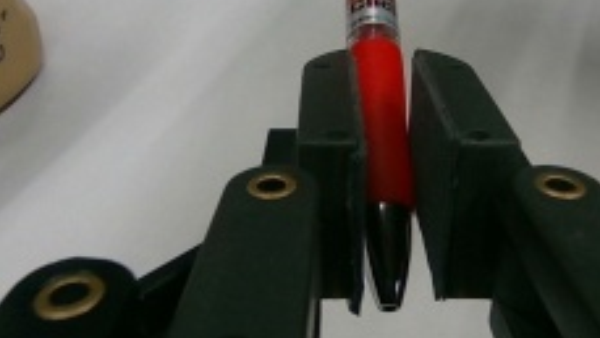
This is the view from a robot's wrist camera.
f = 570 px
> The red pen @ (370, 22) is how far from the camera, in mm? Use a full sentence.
The red pen @ (370, 22) sits 109 mm from the camera.
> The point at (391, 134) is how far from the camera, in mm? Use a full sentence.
The point at (391, 134) sits 97 mm from the camera.
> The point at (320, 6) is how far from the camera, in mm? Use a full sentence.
The point at (320, 6) sits 277 mm from the camera.
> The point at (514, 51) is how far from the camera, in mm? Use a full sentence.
The point at (514, 51) sits 266 mm from the camera.
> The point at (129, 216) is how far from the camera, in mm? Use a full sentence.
The point at (129, 216) sits 201 mm from the camera.
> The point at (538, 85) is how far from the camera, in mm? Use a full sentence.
The point at (538, 85) sits 253 mm from the camera.
